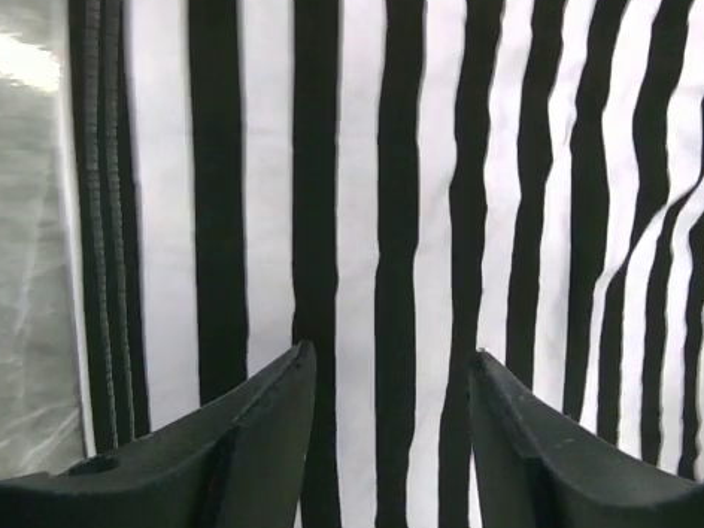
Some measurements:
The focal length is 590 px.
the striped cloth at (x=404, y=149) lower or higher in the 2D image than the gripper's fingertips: Higher.
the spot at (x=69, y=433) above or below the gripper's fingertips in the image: Below.
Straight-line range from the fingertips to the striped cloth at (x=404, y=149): 13.6 cm.
